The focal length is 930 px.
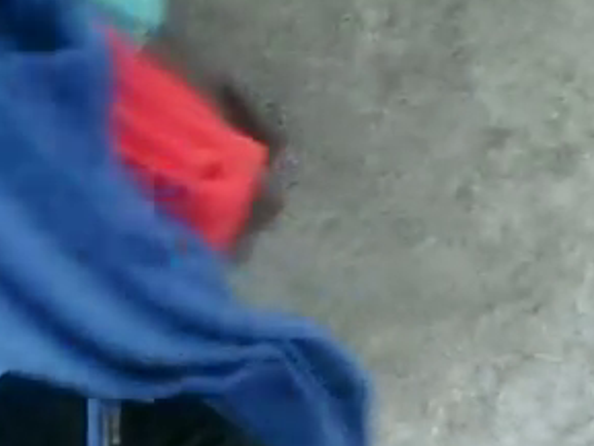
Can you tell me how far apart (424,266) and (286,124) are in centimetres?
3.8

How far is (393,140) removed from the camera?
177 millimetres

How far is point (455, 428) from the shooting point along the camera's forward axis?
7.69 inches

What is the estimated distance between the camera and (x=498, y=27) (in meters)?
0.172

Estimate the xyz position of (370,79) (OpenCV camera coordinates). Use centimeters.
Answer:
(1.3, -2.6, 17.3)

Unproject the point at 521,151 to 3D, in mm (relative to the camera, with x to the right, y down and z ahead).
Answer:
(40, -13, 179)

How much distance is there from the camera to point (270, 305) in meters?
0.184

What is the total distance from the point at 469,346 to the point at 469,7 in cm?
6.5

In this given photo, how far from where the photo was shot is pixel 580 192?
18.3 centimetres

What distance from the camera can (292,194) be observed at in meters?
0.178

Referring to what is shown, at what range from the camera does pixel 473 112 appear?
17.6 cm

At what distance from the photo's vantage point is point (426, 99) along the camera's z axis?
0.574 feet

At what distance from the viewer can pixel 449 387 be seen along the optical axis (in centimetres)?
19.3

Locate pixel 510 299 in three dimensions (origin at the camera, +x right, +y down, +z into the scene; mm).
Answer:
(40, 15, 188)
